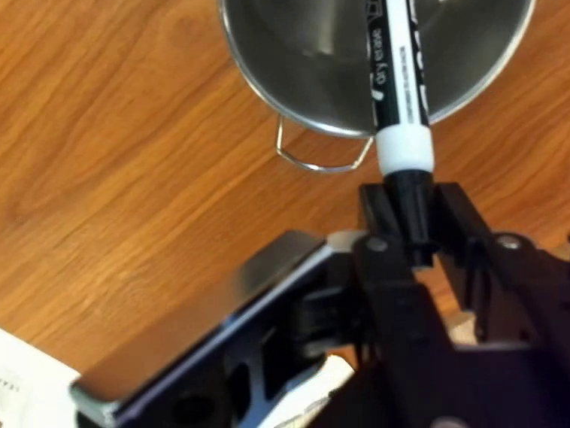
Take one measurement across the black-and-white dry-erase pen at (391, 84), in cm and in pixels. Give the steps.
Actual span ≈ 1.6 cm
Edge pixels: (371, 87), (423, 81)
Span in pixels = √((423 − 371)² + (87 − 81)²) = 52 px
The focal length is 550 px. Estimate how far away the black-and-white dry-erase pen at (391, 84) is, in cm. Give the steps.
Distance = focal length × actual span ÷ span in pixels = 550 × 1.6 ÷ 52 = 16.9 cm
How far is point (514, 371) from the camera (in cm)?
9.0
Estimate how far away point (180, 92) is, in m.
0.253
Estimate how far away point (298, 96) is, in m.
0.200
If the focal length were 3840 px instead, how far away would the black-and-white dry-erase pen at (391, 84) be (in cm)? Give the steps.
Distance = focal length × actual span ÷ span in pixels = 3840 × 1.6 ÷ 52 = 118.2 cm
